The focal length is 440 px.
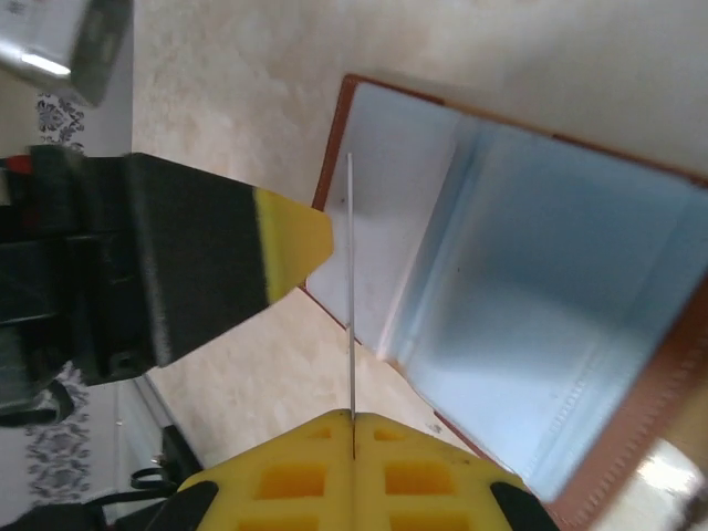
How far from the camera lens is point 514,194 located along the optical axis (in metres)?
0.128

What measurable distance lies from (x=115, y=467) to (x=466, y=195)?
681 mm

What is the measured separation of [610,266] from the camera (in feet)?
0.360

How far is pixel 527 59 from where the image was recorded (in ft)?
0.433

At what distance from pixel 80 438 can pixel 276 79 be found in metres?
0.582

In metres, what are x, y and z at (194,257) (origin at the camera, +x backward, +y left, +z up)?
(-0.121, 0.045, 0.004)

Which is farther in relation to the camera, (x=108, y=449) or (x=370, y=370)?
(x=108, y=449)

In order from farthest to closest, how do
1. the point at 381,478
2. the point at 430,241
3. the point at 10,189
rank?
1. the point at 430,241
2. the point at 10,189
3. the point at 381,478

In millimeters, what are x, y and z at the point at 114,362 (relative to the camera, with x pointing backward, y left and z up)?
(-124, 69, -26)

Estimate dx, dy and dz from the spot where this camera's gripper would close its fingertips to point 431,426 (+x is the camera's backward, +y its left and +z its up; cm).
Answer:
(-7.7, -3.0, -2.6)

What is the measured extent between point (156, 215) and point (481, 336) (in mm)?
103

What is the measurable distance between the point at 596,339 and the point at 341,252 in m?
0.114

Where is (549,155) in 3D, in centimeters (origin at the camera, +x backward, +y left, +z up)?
(-11.9, -5.4, 3.2)

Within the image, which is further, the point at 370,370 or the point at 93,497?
the point at 93,497

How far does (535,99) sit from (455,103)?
0.030 meters

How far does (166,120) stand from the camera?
37.3 cm

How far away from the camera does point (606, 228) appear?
0.110 metres

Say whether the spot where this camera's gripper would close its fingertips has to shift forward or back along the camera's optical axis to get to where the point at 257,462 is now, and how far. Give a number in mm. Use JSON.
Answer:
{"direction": "back", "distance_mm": 24}

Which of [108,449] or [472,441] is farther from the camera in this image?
[108,449]

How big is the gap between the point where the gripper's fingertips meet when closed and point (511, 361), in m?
0.062

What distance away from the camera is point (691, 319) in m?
0.099

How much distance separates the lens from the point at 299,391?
0.798 feet

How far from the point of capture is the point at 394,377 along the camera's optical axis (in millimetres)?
185

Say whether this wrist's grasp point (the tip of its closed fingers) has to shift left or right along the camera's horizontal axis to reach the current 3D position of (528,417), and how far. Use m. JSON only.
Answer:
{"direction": "right", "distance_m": 0.051}

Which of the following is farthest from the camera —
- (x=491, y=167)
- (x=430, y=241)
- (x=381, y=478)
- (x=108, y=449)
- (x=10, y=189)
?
(x=108, y=449)

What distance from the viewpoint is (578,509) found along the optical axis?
123mm

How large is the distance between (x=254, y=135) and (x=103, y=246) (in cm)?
16.1
